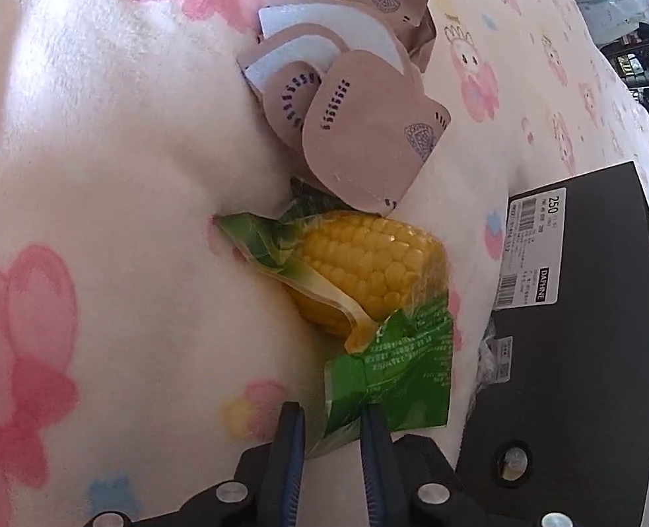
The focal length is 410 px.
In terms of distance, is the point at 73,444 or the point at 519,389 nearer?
the point at 73,444

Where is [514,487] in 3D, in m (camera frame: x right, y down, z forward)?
(0.096, 0.109, 0.163)

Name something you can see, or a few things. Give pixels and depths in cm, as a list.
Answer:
- pink cartoon blanket [0,145]: 8.1 cm
- vacuum-packed corn cob [370,272]: 12.9 cm

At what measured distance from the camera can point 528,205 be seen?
268 mm

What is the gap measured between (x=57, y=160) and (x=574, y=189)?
0.953ft

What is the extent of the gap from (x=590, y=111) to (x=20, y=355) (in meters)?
0.750

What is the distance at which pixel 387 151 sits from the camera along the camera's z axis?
0.160 metres

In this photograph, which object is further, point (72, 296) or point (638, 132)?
point (638, 132)

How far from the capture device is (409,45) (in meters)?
0.183

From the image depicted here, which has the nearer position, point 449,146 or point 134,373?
point 134,373

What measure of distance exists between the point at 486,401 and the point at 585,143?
0.470m

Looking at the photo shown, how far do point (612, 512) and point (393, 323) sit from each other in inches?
5.39

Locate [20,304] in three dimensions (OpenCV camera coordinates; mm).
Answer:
(-77, 8, 81)

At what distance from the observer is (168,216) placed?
11.4 centimetres

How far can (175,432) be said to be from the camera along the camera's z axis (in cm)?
10.3

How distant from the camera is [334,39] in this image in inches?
5.75

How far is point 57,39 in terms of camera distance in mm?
92

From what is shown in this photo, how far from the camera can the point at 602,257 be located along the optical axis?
0.199 metres
